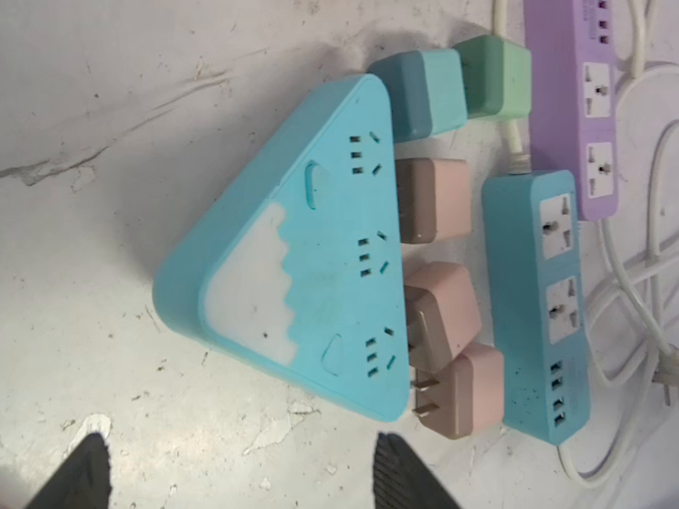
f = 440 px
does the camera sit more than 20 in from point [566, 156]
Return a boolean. False
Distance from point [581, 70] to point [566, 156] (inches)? Around 2.1 in.
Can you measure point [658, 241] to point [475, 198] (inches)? Around 10.6 in.
